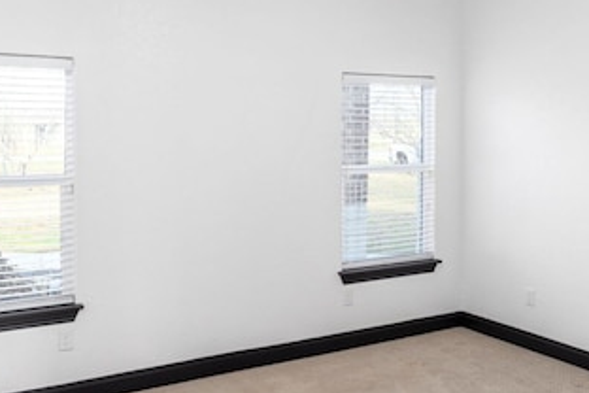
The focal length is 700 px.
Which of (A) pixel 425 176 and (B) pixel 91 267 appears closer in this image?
(B) pixel 91 267

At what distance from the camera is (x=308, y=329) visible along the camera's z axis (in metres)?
4.62

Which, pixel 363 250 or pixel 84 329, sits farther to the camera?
pixel 363 250

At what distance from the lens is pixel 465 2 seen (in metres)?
4.97

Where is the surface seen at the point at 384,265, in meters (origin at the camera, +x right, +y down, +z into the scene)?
(0.63, 0.47, 4.86)

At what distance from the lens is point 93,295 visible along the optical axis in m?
3.98

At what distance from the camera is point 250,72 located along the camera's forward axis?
14.1 feet

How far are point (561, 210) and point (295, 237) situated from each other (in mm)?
1703

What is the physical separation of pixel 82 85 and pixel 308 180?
1.49 metres

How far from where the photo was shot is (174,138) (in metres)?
4.12

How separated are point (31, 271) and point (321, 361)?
1784mm

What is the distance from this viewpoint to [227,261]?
14.2 feet

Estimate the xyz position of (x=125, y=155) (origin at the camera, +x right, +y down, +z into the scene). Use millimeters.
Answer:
(-929, -233, 3995)

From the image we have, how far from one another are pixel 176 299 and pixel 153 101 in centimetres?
115

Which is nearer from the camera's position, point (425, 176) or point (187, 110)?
point (187, 110)

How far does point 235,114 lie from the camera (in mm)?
4276

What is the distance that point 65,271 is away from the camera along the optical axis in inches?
154

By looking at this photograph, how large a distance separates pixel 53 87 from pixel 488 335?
128 inches

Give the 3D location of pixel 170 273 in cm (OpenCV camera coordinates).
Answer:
(-70, 43, 417)

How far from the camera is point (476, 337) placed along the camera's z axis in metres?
4.89

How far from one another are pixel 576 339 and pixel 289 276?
1.83 meters
